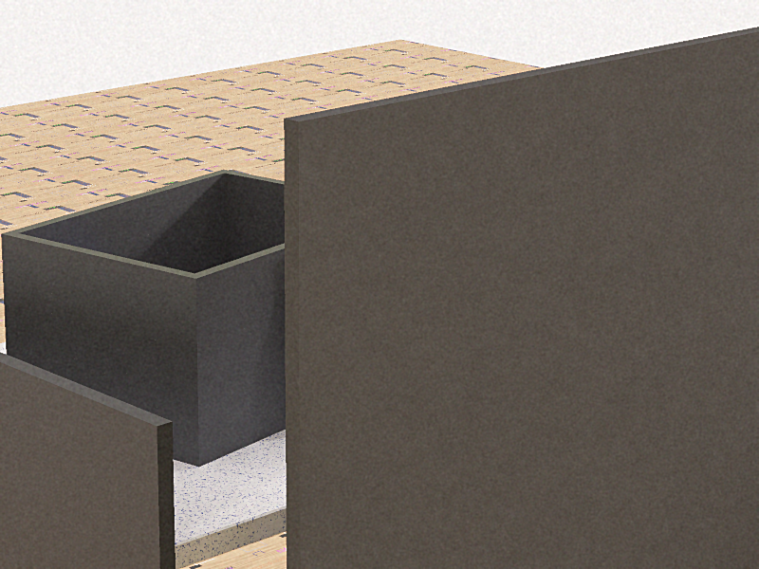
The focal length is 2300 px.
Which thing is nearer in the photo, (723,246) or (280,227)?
(723,246)

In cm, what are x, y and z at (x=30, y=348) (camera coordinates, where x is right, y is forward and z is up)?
(-40.9, 269.6, -7.5)

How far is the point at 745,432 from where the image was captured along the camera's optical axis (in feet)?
8.739

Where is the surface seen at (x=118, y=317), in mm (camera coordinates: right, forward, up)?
(-295, 2597, -37)

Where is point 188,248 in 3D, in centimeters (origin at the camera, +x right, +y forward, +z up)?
(-24.4, 293.9, 4.5)

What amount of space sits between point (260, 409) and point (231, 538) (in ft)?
0.856

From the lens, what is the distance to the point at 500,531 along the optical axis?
2394 millimetres

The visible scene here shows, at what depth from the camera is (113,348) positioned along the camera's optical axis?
102.89 inches

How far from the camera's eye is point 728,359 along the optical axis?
2609 millimetres

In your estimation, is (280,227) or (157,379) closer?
(157,379)

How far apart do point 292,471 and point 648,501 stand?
0.545 m

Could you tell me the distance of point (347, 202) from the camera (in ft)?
7.011

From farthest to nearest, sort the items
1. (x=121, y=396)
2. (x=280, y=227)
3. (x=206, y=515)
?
(x=280, y=227) > (x=121, y=396) > (x=206, y=515)

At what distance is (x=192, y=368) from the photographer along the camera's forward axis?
2.546 m

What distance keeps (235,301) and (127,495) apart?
308 millimetres

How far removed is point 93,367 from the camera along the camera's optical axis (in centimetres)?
264.0

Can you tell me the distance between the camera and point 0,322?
5608mm

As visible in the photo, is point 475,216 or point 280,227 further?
point 280,227

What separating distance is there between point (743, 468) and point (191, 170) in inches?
180.32

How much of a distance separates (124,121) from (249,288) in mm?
5242

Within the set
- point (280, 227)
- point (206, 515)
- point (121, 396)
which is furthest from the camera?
point (280, 227)

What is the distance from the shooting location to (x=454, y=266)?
2.258 m

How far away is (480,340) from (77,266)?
54.8 centimetres
